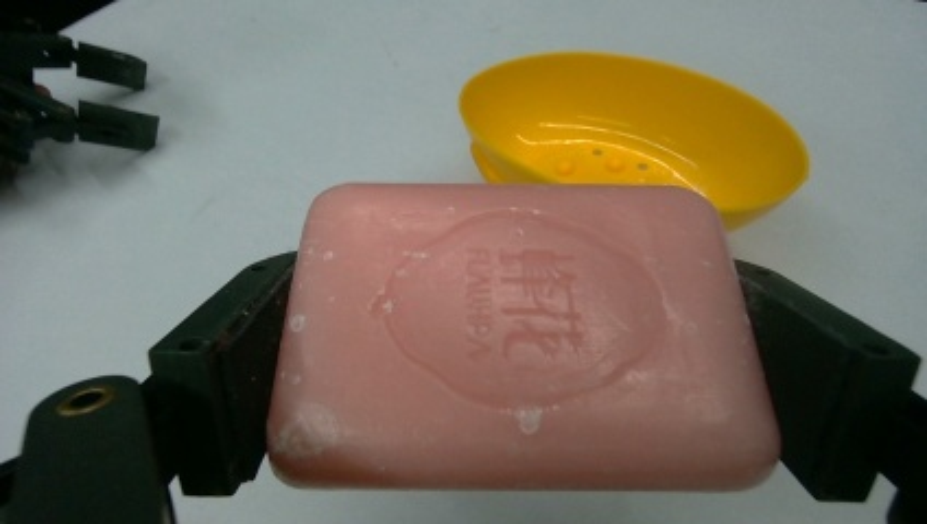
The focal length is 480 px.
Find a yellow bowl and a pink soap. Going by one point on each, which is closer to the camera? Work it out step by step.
Yellow bowl: at (580, 116), depth ≈ 20.9 cm
Pink soap: at (519, 350), depth ≈ 7.2 cm
Compare the depths: 7.2 < 20.9
Closer: pink soap
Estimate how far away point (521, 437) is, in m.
0.067
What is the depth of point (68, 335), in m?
0.230
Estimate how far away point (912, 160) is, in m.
0.210
